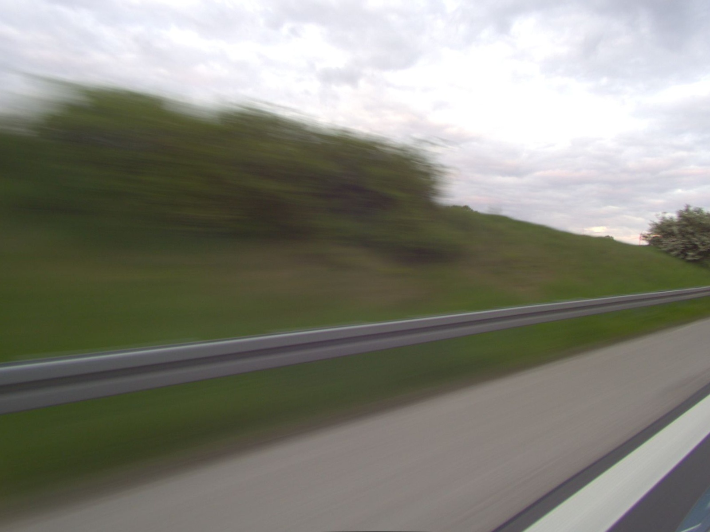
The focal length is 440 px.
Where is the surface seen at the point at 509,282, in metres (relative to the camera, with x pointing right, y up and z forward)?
(4.84, -0.49, 13.54)

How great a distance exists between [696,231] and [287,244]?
3618cm

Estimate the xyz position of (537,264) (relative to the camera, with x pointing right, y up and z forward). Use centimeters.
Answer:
(717, 7, 1696)

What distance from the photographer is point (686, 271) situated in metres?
24.3

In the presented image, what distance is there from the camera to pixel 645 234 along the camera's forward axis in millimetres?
36013

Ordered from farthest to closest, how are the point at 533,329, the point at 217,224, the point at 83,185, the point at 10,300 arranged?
the point at 217,224 → the point at 83,185 → the point at 533,329 → the point at 10,300

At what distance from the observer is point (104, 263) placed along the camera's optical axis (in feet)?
25.7

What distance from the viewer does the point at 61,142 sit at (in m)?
9.16

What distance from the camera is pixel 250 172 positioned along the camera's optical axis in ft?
37.2

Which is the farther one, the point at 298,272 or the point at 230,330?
the point at 298,272

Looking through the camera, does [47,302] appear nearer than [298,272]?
Yes

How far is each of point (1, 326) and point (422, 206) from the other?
510 inches

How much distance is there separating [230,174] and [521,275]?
9554 mm

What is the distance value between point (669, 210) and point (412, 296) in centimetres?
3470

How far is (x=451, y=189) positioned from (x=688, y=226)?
89.8 ft

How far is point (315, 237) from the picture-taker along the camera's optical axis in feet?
36.8

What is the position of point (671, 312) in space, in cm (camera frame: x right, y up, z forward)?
(837, -118, 1126)

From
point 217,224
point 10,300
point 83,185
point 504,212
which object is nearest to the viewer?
point 10,300

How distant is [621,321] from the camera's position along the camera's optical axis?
904cm

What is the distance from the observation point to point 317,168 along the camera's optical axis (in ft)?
39.0

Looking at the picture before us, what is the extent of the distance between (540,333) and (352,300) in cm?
375

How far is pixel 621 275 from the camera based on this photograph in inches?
743
